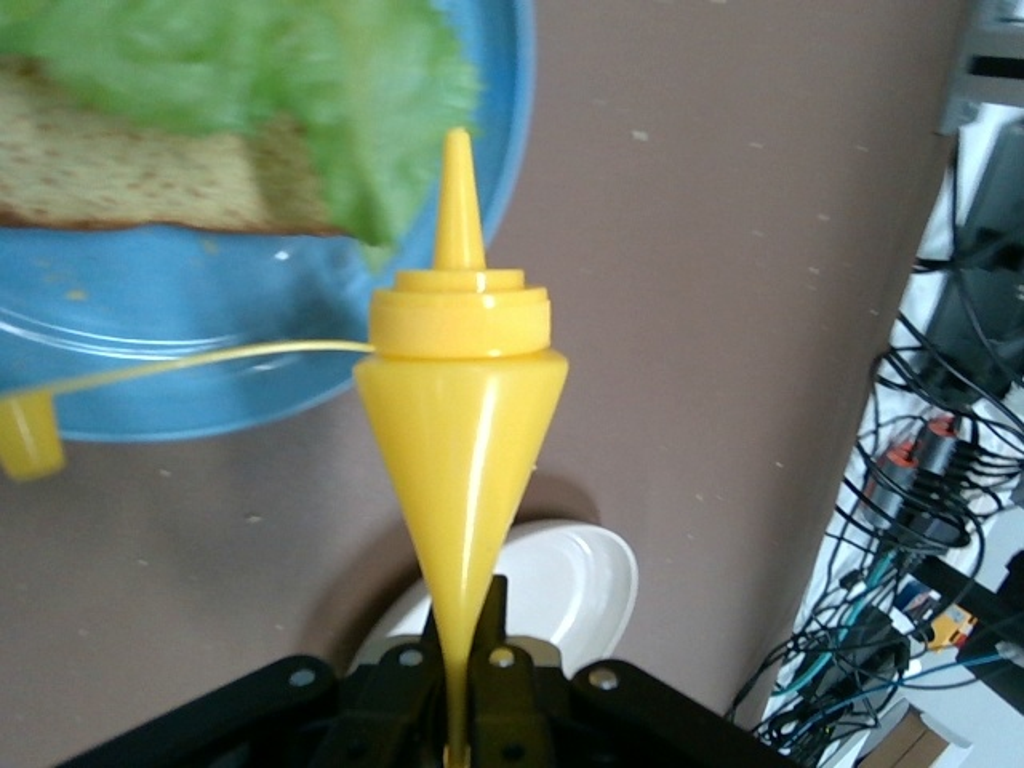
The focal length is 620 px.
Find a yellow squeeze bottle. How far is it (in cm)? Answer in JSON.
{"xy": [460, 384], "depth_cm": 11.3}
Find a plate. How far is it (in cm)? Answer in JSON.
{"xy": [93, 303], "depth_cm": 17.7}
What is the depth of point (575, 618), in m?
0.408
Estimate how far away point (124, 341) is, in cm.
18.4
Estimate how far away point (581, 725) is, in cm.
10.6
